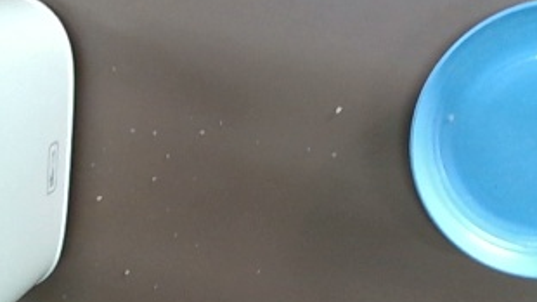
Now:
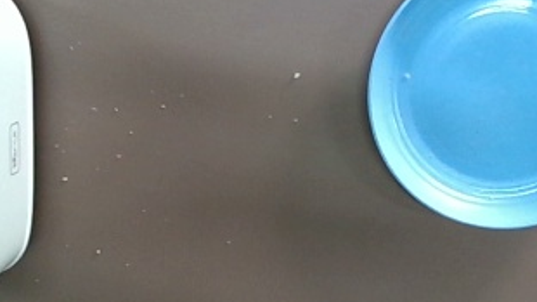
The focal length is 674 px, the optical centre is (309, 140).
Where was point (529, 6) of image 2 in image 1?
out of view
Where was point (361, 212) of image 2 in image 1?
[394, 251]
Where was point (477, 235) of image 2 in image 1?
[511, 283]
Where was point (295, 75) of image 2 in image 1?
[337, 109]
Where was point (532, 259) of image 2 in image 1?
out of view
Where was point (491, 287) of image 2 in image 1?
out of view
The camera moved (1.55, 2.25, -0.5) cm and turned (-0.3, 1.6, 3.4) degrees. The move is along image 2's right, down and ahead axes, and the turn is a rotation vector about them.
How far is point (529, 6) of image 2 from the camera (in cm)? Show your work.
Same point in image 1: out of view, so can't triangulate
Estimated depth ≈ 46.8 cm
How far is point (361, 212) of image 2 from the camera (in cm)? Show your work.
Same point in image 1: (394, 251)
Lens distortion: small
Without the rotation = (394, 251) rotated by (0.3, -1.6, -3.4) degrees = (381, 242)
Disparity in y = 242 - 212 = 30 px
Pixels from centre = 242 - 140 = 102 px
Depth = (focal length * move down - pixels from centre * move ahead) / disparity = (674 * 2.25 - 102 * (-0.5)) / 30 = (1516.5 - (-51)) / 30 = 1567.5 / 30 = 52.2 cm
